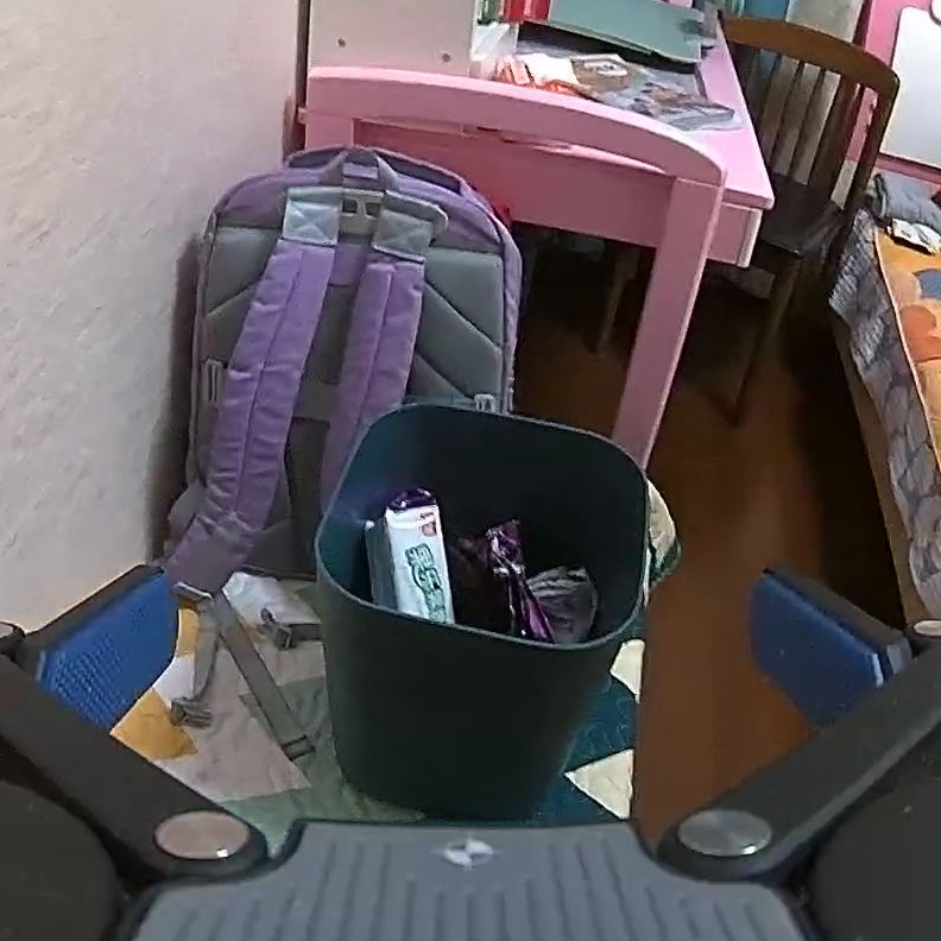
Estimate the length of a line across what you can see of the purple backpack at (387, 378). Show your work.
Real size ≈ 30.0 cm
Edges: (190, 359), (508, 391)
Size in pixels = √((508 − 190)² + (391 − 359)²) = 320 px
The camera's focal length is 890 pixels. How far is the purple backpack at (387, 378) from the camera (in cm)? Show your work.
Distance = focal length × real size / size in pixels = 890 × 30.0 / 320 = 83.4 cm
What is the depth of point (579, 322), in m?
2.04
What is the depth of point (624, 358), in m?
1.94
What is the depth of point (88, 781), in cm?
6.6
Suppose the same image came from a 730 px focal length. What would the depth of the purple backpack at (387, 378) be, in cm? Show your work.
Distance = focal length × real size / size in pixels = 730 × 30.0 / 320 = 68.4 cm
